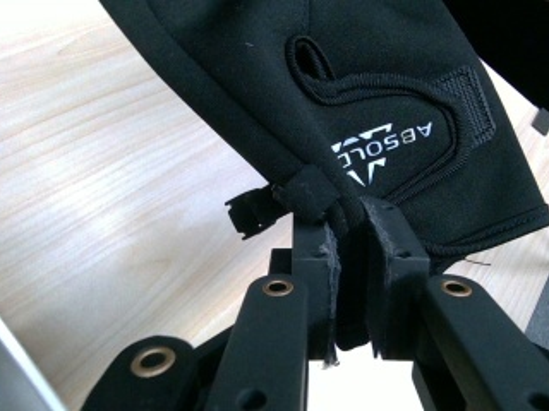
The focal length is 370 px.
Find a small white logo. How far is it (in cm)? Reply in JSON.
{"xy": [364, 149], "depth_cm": 9.4}
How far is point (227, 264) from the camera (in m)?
0.255
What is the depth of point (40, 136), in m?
0.253
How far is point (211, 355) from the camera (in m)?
0.064
